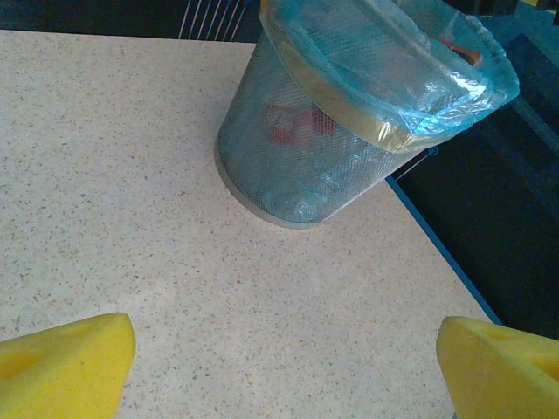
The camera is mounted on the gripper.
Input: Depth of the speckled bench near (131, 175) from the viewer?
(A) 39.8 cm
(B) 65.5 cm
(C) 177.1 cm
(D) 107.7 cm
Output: A
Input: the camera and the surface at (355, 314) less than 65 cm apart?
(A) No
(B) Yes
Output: B
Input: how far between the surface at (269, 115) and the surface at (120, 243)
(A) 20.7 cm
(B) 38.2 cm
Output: A
